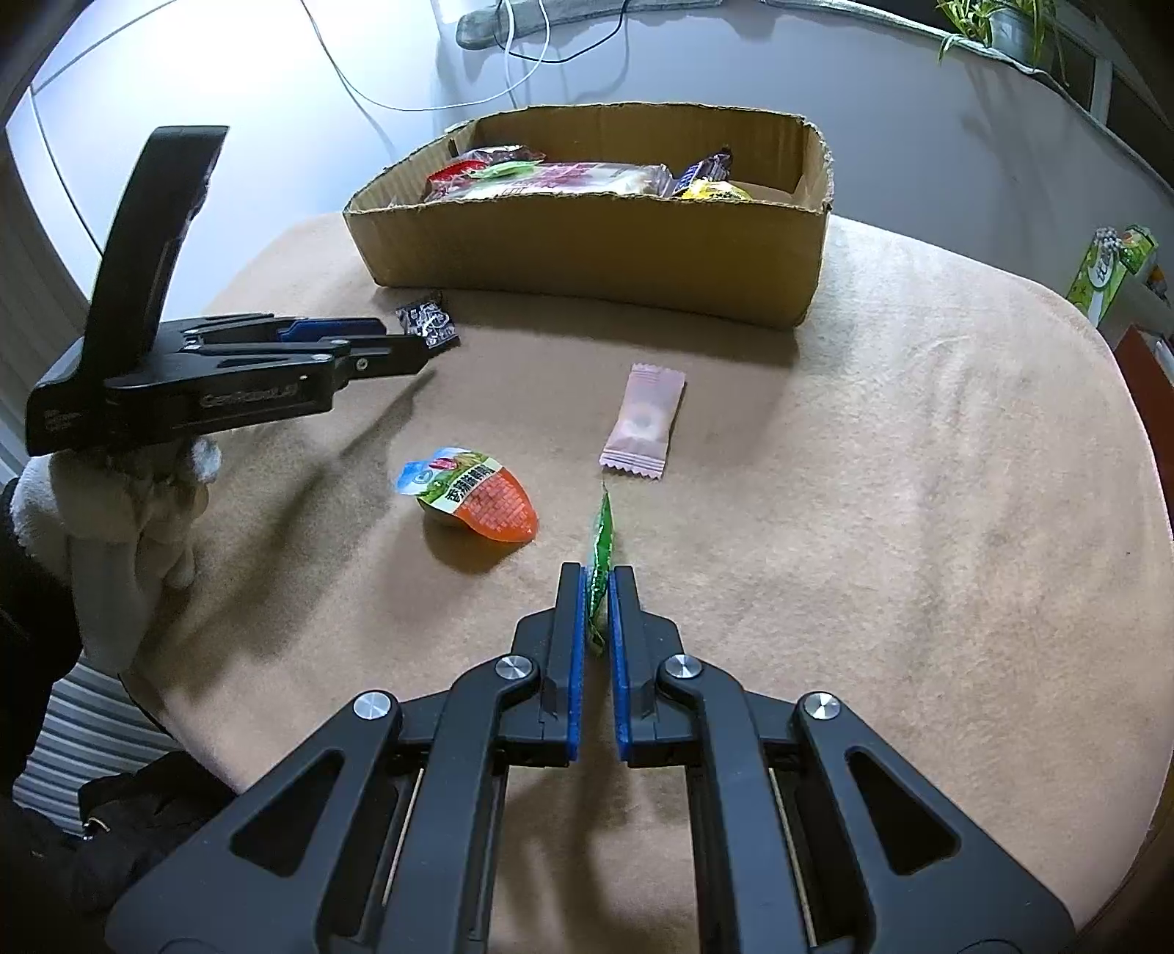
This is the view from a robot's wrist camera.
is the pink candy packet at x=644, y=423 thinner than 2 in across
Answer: Yes.
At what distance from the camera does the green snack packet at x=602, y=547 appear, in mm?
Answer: 138 mm.
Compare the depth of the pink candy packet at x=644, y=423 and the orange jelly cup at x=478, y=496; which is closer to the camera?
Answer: The orange jelly cup.
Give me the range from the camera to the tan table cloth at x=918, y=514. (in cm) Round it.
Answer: 13 cm.
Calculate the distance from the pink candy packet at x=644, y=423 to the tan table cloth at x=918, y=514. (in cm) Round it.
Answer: 11 cm.
